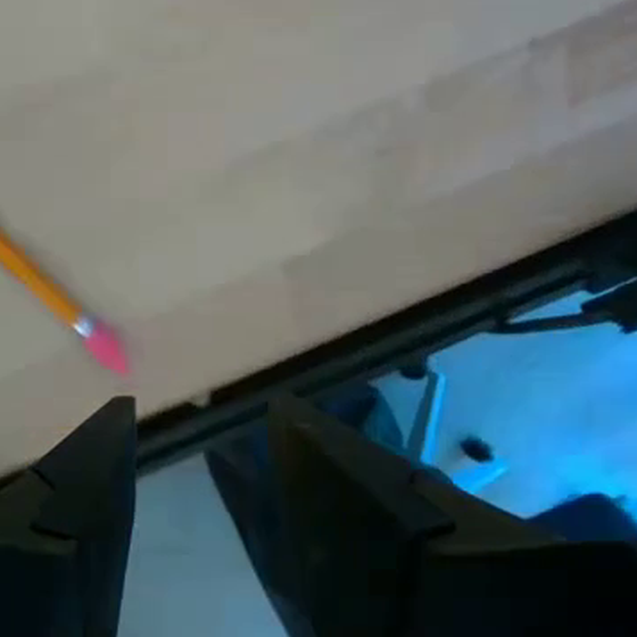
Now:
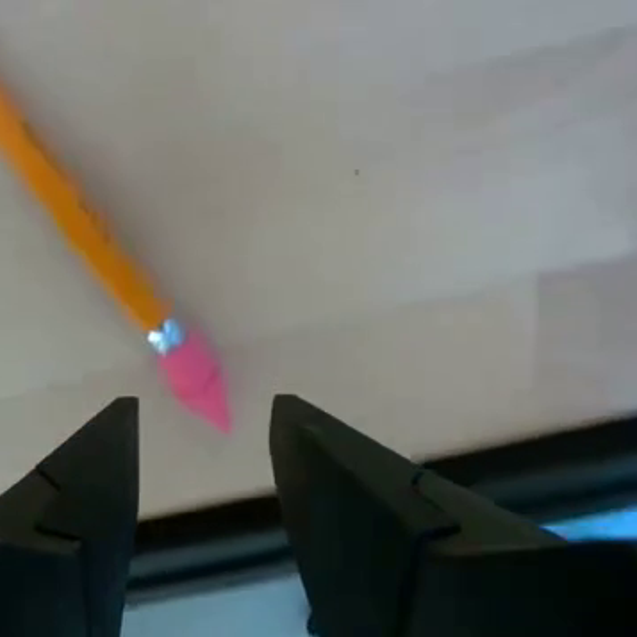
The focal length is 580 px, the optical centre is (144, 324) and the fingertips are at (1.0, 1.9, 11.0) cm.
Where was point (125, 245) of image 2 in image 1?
[49, 277]
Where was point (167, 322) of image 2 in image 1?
[80, 317]
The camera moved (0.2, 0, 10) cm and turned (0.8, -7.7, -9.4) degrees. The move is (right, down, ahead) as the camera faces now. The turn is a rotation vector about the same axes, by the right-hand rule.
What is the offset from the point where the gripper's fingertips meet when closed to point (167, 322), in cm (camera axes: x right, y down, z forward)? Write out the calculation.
In image 1: (80, 317)
Lens distortion: small
With the camera's turn undone = (80, 317) rotated by (-0.8, 7.7, 9.4) degrees = (159, 321)
Shift in x = 159 - 167 = -8 px, too small to triangulate
Depth by eye ≈ 13.1 cm
Right of the camera = (x - centre x) · depth / focal length = (167 - 144) · 13.1 / 580 = 0.5 cm
Down from the camera = (y - centre y) · depth / focal length = (322 - 324) · 13.1 / 580 = 0.0 cm
From the fingertips = (right, down, depth) - fingertips = (0.5, 0.0, 13.1) - (1.0, 1.9, 11.0) = (-0.5, -1.9, 2.1) cm
Between the fingers? no
